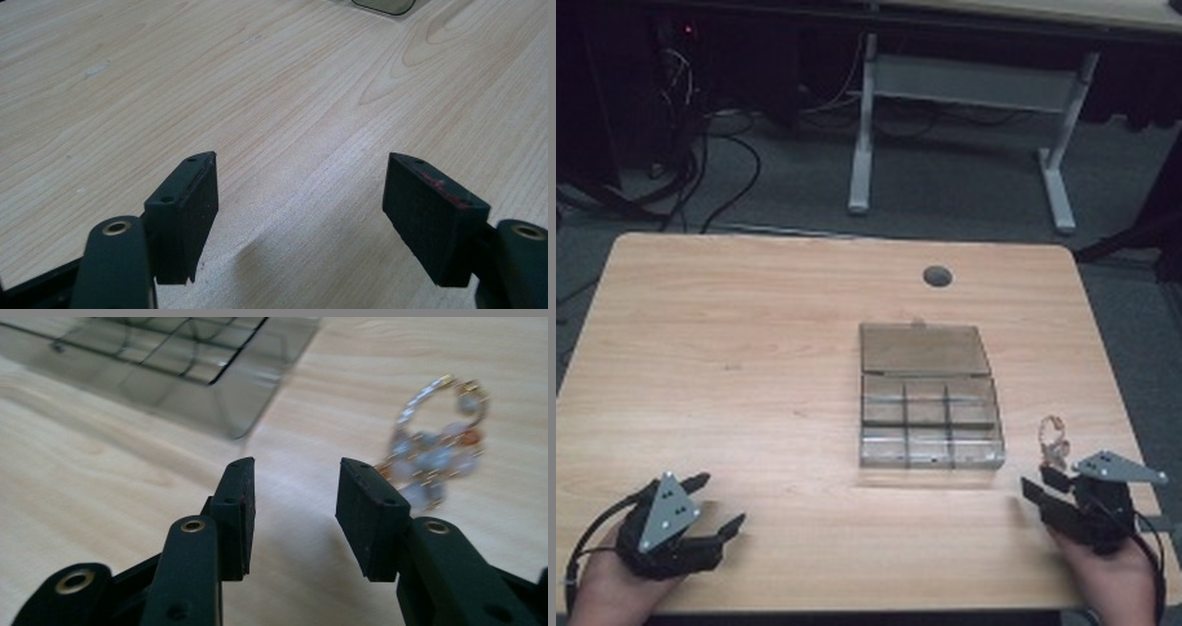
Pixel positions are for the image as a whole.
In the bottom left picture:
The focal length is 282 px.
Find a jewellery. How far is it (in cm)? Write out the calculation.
Position in the image: (438, 446)
Opposite edges: (404, 408), (470, 472)
Apparent size = √((470 - 404)² + (472 - 408)²) = 92 px
Actual size ≈ 4.4 cm
Depth = focal length × actual size / apparent size = 282 × 4.4 / 92 = 13.5 cm
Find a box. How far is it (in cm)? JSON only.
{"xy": [194, 369], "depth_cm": 17.9}
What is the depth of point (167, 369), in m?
0.182
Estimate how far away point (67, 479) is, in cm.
14.4
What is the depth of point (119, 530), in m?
0.126
